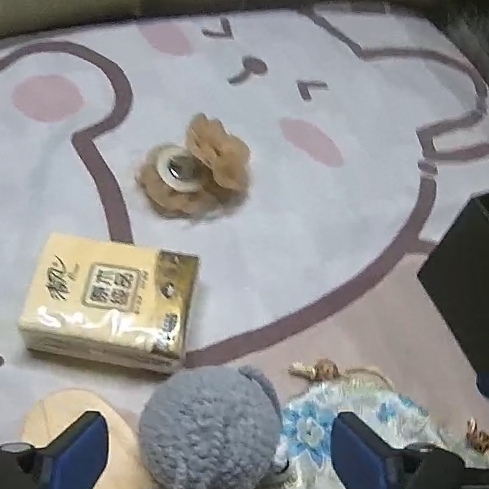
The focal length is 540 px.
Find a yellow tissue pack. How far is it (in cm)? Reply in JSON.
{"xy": [99, 300], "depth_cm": 22.9}
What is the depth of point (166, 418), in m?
0.178
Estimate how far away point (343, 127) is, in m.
0.345
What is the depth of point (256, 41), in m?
0.374
